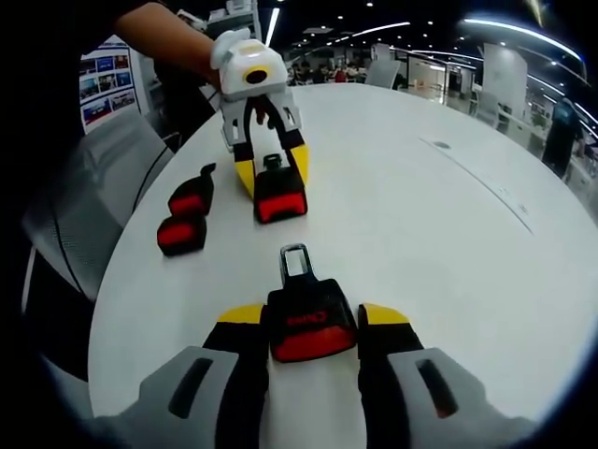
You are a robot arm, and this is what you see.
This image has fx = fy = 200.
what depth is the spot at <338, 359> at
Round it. 0.10 meters
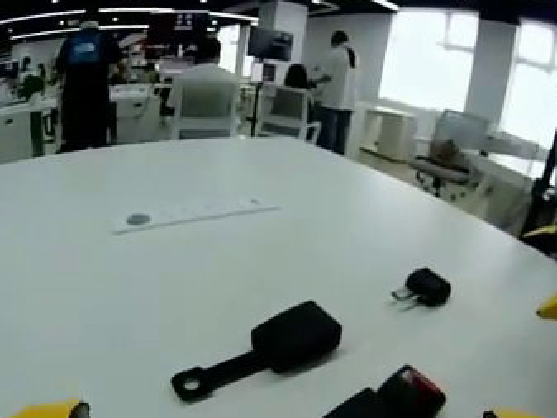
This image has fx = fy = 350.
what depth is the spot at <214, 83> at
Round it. 2.11 meters
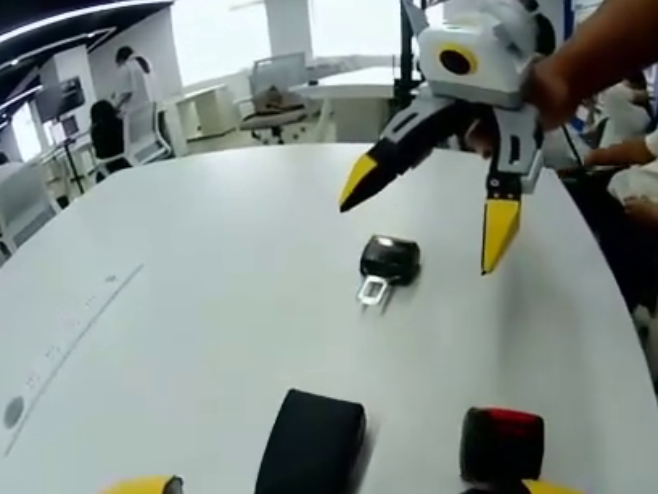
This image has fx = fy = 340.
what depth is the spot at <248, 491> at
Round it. 0.16 meters
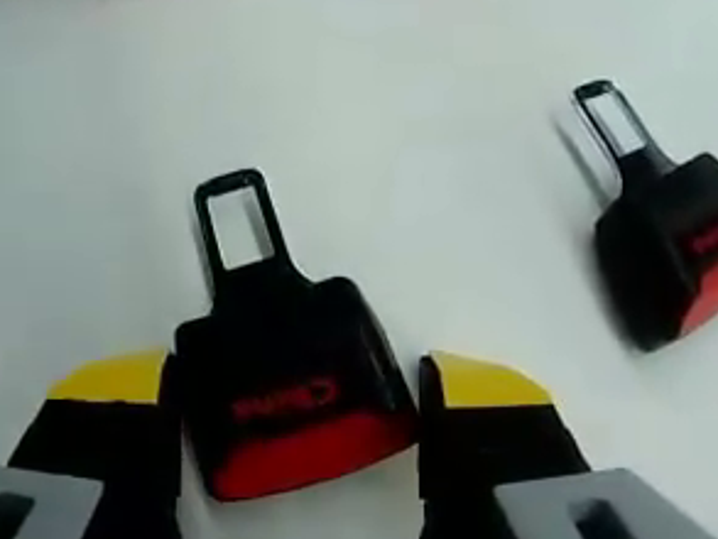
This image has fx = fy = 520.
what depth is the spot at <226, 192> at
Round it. 0.16 meters
